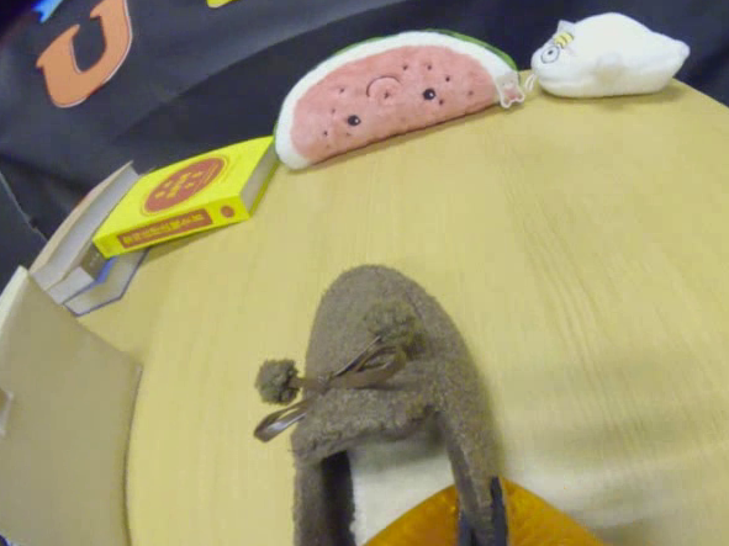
the wooden table at (682,327)-the watermelon plush at (392,93) closer to camera: The wooden table.
depth at the yellow carton at (189,194): 19.6 inches.
the white plush at (608,56) observed depth: 12.7 inches.
relative depth pixel (501,222) wrt pixel (246,443): 2.1 inches.
greater camera distance (pixel (596,137), pixel (468,20)): Pixel (468,20).
pixel (642,127) observed depth: 12.6 inches.
